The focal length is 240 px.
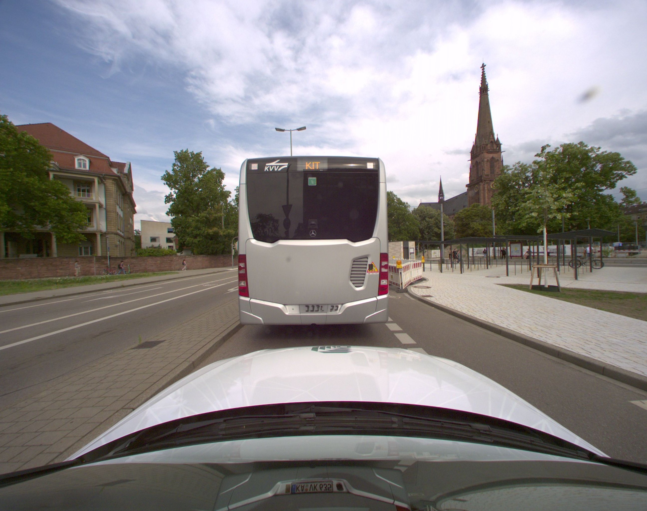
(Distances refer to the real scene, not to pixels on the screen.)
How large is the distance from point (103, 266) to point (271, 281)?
1436 inches

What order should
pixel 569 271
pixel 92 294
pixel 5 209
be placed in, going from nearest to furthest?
pixel 92 294 < pixel 569 271 < pixel 5 209

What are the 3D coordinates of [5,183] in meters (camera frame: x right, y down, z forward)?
(-29.97, -6.49, 22.48)

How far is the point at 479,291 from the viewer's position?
9161 mm

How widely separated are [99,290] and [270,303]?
1772 centimetres

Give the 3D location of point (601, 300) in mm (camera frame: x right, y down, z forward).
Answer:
(9079, 1523, 8042)

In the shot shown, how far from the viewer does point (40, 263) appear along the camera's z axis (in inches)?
1027

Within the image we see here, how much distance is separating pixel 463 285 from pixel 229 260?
1765 inches

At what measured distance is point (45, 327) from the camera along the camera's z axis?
632 centimetres

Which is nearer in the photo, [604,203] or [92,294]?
[92,294]

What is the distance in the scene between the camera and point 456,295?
26.9 ft

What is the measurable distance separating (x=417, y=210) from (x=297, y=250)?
82.1 meters

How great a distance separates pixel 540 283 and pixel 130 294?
19.9 metres

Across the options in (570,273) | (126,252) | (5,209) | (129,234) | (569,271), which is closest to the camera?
(570,273)

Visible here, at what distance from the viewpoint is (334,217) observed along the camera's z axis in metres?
3.92

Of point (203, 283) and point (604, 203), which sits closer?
point (203, 283)

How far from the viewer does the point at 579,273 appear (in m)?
14.8

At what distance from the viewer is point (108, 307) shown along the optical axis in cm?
883

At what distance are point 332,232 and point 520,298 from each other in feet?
24.1

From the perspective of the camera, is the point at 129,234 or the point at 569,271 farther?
the point at 129,234

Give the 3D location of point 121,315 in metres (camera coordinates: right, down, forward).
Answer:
(-6.12, 1.81, 7.18)

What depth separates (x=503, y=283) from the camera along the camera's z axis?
484 inches

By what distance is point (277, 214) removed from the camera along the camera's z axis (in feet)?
13.0
